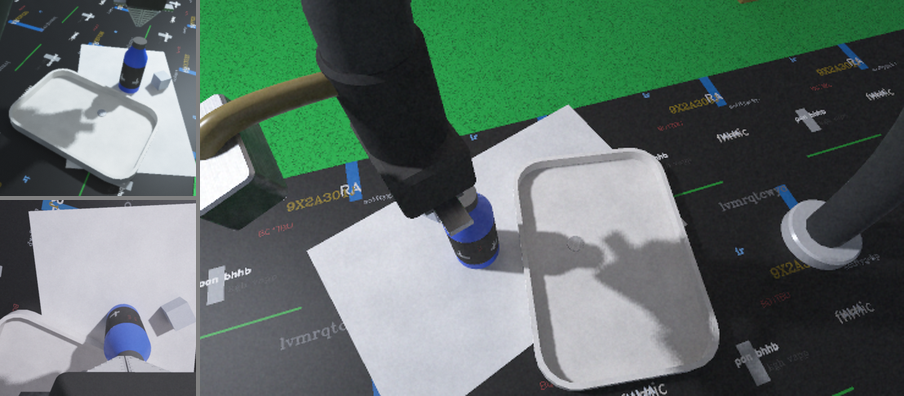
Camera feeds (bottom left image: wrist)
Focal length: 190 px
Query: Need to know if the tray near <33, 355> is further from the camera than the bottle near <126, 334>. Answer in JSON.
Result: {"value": true}
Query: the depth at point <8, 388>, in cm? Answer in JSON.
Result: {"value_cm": 34.7}
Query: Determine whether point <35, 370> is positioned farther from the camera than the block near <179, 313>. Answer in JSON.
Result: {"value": true}
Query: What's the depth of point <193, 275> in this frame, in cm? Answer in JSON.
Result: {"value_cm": 27.5}
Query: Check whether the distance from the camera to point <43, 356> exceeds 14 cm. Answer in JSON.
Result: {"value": true}
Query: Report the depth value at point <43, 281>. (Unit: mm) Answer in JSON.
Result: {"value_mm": 296}
